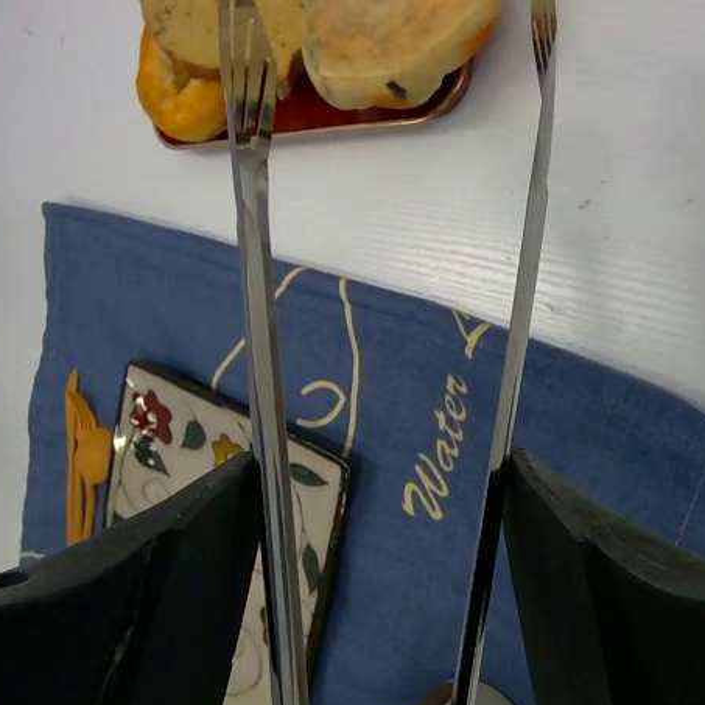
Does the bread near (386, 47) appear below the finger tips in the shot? No.
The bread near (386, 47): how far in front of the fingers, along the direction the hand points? 20.4 centimeters.
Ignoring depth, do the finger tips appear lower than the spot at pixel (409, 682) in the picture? No.
